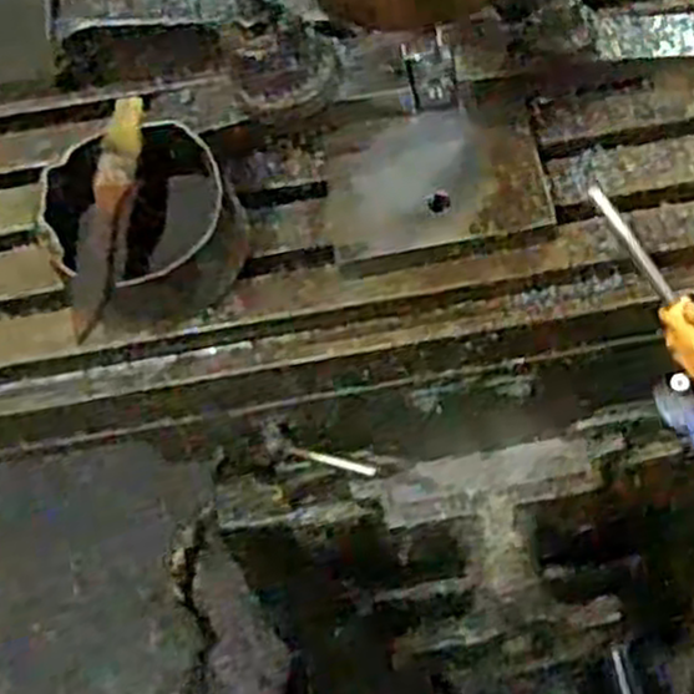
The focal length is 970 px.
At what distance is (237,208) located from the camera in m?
0.594

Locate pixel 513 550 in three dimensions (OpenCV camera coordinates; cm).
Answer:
(11.4, 13.4, 66.6)

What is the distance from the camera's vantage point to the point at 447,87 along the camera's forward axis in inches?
23.15

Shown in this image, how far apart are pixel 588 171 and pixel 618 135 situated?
38mm

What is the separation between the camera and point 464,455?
686mm

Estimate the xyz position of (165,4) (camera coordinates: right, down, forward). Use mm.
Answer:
(-129, -246, 694)

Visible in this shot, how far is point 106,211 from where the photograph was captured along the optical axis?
1.796 ft

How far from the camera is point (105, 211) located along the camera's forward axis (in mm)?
547

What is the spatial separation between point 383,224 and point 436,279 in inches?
1.76

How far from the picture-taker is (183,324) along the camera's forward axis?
0.576 meters

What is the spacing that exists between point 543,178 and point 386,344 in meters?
0.136

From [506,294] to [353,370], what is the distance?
0.098 meters

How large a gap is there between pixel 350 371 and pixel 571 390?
17.6 centimetres

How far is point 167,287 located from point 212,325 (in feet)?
0.118

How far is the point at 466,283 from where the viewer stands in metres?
0.553

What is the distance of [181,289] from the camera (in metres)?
0.583

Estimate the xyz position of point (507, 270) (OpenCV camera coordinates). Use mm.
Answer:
(93, -44, 550)

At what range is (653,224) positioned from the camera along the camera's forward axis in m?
0.551
